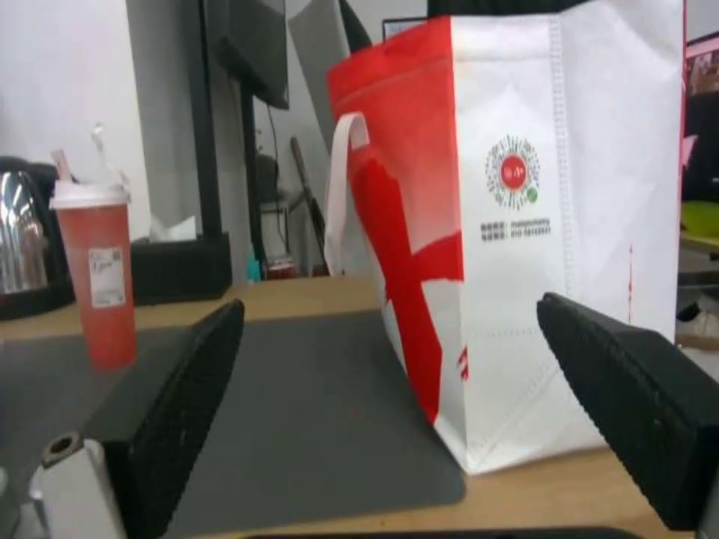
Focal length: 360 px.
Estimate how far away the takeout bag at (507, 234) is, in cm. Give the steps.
Actual span ~ 29.8 cm
Edges: (327, 231), (678, 238)
Span in pixels = sqrt((678 - 327)**2 + (238 - 231)**2) = 351 px
Distance = focal length * actual span / span in pixels = 360 * 29.8 / 351 = 30.6 cm
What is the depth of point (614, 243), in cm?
28.7
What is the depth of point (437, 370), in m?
0.302
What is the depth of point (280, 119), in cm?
280.3
